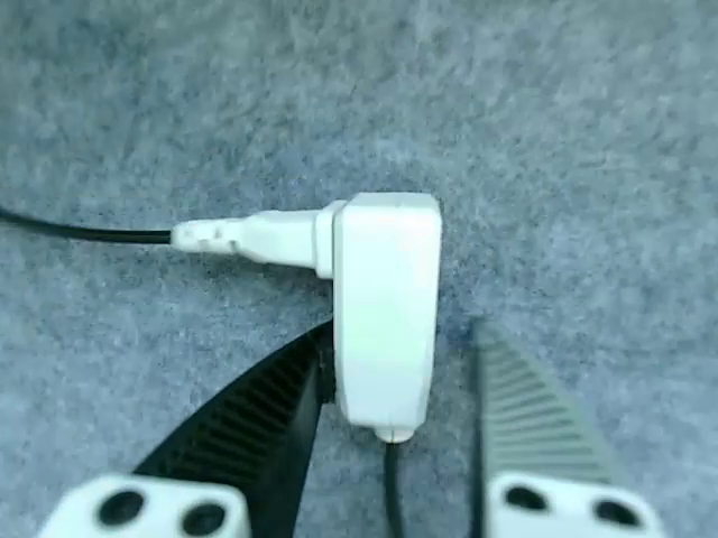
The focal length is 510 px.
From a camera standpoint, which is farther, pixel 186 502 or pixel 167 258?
pixel 167 258

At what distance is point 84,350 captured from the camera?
0.147 metres

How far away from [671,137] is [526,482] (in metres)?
0.079

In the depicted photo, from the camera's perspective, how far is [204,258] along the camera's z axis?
134mm

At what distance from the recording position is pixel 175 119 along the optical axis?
12.8cm

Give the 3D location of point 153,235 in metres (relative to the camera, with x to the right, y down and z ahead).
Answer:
(-0.051, -0.008, 0.126)

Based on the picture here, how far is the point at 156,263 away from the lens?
137 millimetres

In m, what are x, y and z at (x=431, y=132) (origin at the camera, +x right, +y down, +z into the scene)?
(0.016, -0.031, 0.117)

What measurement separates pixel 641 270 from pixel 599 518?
6.3 cm

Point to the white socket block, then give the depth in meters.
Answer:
(387, 303), 0.098 meters

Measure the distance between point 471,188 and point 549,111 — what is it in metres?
0.023

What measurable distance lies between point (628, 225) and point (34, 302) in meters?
0.158

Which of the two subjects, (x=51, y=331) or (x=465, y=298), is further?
(x=51, y=331)

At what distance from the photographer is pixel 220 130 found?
126 millimetres

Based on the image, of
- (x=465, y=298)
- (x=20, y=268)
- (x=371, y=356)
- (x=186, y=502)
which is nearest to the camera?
(x=186, y=502)

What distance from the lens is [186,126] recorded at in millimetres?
128

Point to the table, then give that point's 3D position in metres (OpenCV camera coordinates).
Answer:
(585, 135), at (0.049, -0.029, 0.111)

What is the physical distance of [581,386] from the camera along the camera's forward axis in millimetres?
122

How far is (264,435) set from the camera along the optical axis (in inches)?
3.70
